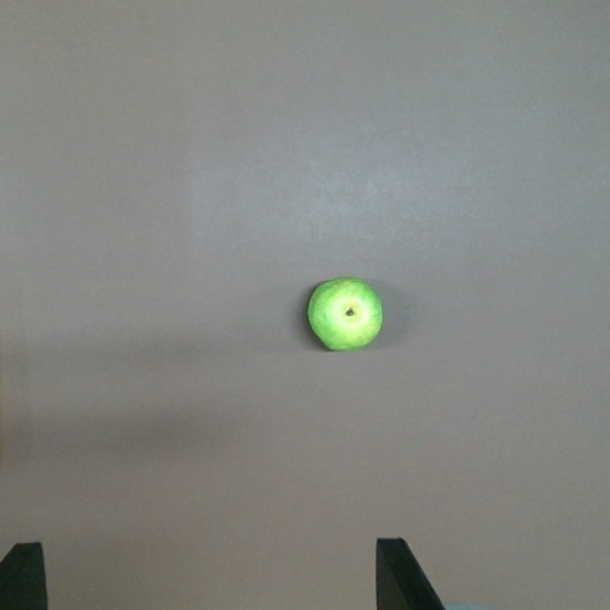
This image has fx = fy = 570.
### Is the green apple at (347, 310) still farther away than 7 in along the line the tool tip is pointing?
yes

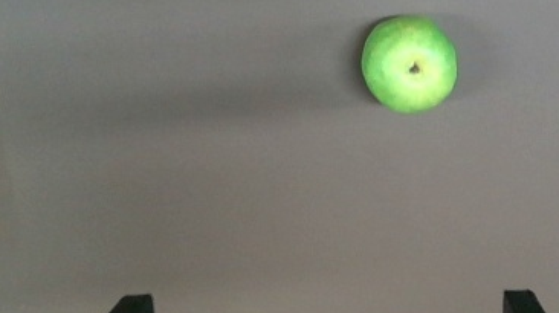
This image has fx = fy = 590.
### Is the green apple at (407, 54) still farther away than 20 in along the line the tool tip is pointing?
no

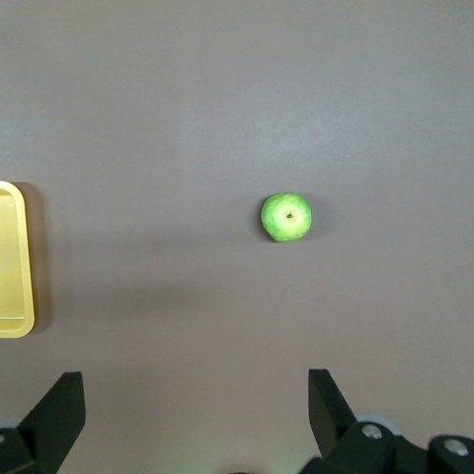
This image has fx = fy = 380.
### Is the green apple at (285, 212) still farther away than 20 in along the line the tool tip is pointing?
no

